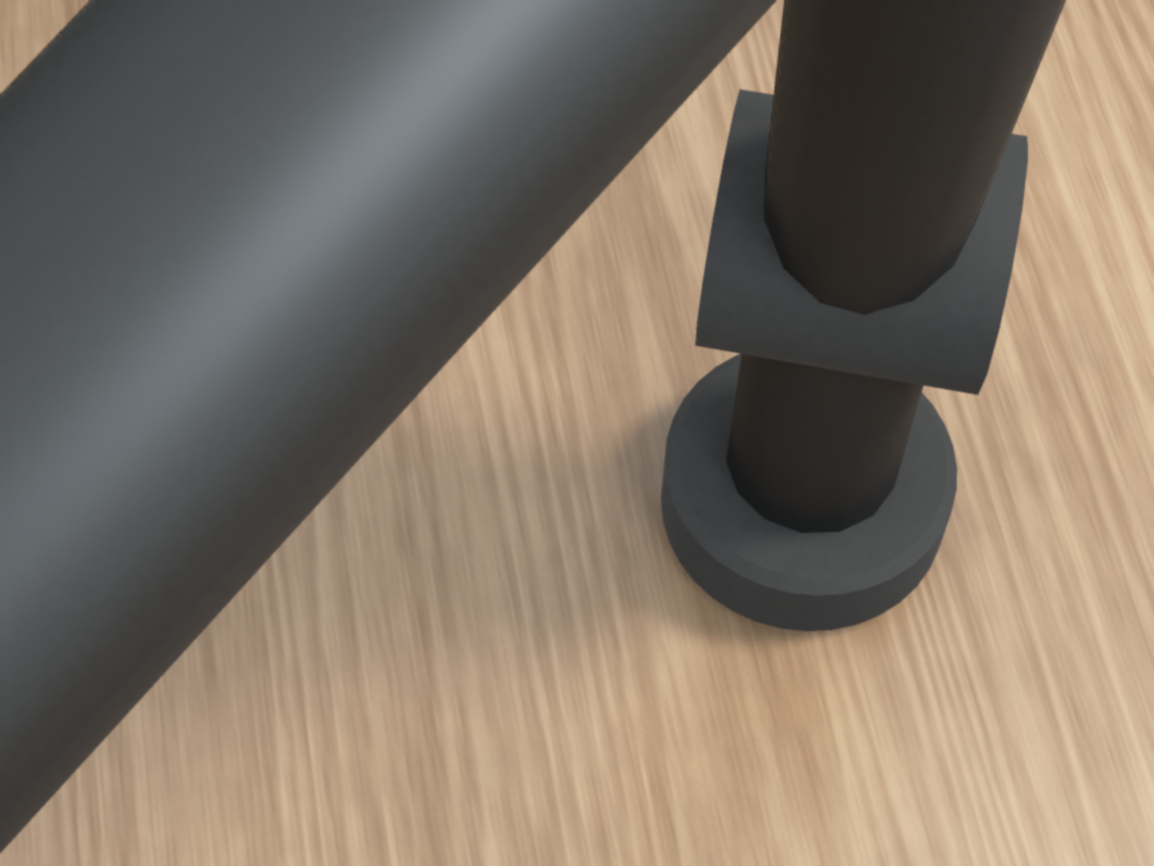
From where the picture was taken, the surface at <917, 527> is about 710 mm away.
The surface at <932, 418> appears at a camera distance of 732 mm.
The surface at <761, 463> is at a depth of 687 mm.
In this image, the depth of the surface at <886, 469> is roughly 686 mm.
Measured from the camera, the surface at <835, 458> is 667 mm away.
